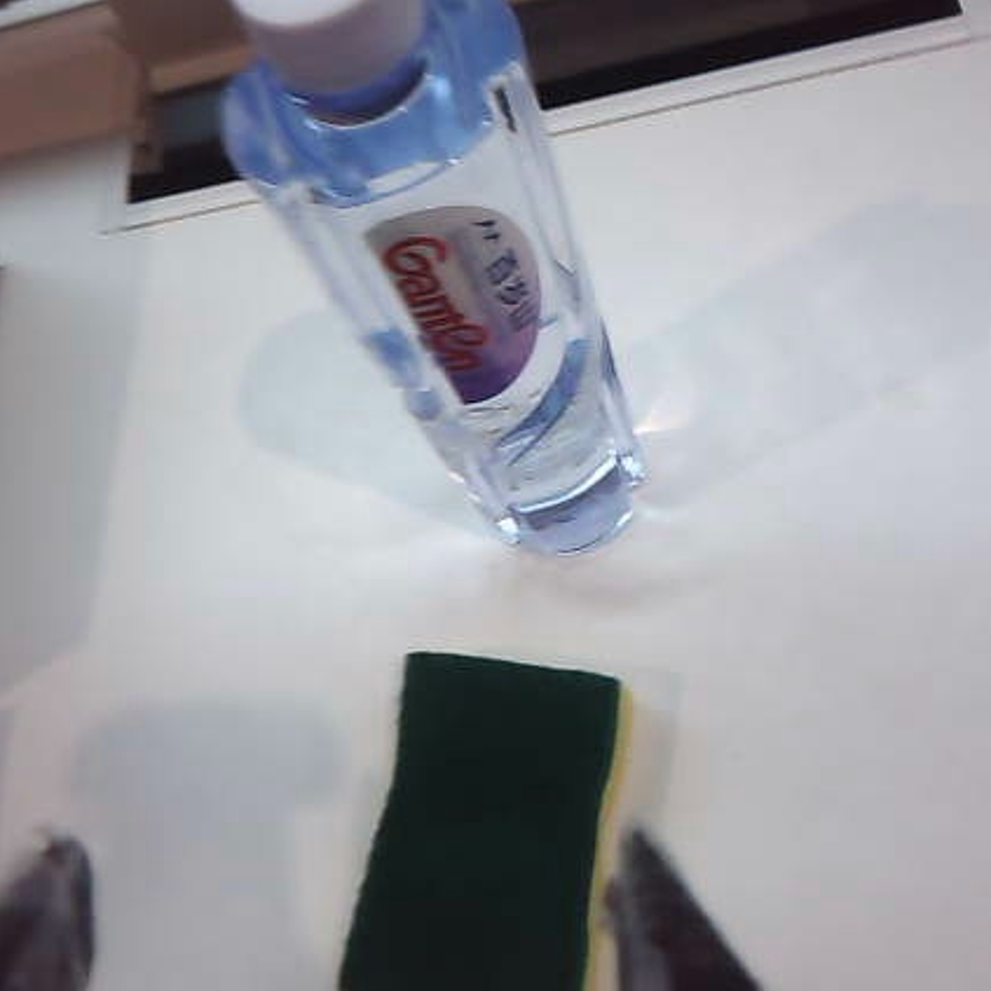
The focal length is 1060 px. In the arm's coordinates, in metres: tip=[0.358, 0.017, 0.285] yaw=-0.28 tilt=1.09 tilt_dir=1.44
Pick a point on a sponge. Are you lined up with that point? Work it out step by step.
Sponge: pixel (479, 884)
Going straight down, the gripper lands at: (674, 986)
Offset right in the picture ≈ -0.052 m
Offset up in the picture ≈ 0.024 m
Picture right, in the arm's axes = (cos(yaw), sin(yaw)) = (cos(-0.28), sin(-0.28)) = (0.961, -0.276)
Picture up, in the arm's axes = (-sin(yaw), cos(yaw)) = (0.276, 0.961)
Move = offset right × picture right + offset up × picture up = -0.052 × (0.961, -0.276) + 0.024 × (0.276, 0.961) = (-0.043, 0.037) m
Goal = tip + move = (0.358, 0.017) + (-0.043, 0.037) = (0.315, 0.054) m
Length of the move = √((-0.043)² + 0.037²) = 0.057 m
Lined up (within 0.02 m)? 0.057 ≥ 0.02, so no
